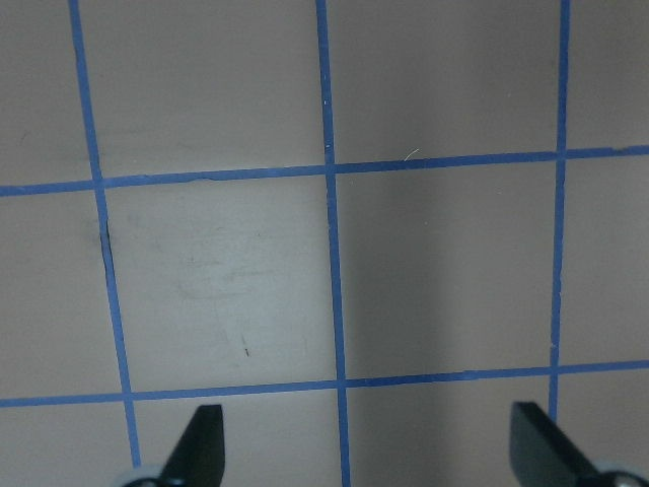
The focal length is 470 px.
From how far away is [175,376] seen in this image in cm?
52.6

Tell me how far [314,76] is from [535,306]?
1.127ft

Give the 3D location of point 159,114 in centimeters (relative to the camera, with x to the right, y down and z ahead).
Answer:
(-17.3, -13.1, 47.8)

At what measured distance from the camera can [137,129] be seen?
0.48 m

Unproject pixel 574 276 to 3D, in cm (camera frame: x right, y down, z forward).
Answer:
(26.9, 3.7, 51.3)

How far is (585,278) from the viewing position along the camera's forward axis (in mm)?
514

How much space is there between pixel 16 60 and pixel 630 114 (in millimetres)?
627

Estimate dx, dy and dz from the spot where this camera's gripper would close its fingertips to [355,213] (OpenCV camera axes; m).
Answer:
(0.016, -0.090, 0.338)

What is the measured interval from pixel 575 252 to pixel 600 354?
125 mm

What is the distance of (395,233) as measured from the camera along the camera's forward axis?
0.50 meters

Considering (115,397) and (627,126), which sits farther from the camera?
(115,397)

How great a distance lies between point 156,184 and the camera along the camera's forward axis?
1.607 feet

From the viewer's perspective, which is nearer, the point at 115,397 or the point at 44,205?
the point at 44,205

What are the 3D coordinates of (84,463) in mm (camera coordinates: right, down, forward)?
(-283, 256, 542)

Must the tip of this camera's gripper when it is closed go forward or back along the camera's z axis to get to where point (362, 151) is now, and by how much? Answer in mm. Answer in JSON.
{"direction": "forward", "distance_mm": 327}

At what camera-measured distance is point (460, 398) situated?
1.755 feet

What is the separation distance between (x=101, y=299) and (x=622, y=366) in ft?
1.92

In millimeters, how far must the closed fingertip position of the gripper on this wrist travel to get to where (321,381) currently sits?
382

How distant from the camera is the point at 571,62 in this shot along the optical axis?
0.47 meters

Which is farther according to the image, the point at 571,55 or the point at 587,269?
the point at 587,269

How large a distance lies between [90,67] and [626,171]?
563 mm

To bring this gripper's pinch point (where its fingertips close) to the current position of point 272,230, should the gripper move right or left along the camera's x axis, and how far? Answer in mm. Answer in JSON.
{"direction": "left", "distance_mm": 72}

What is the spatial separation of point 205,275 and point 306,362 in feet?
0.49

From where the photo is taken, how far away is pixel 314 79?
0.47 meters

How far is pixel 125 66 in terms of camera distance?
1.541 ft
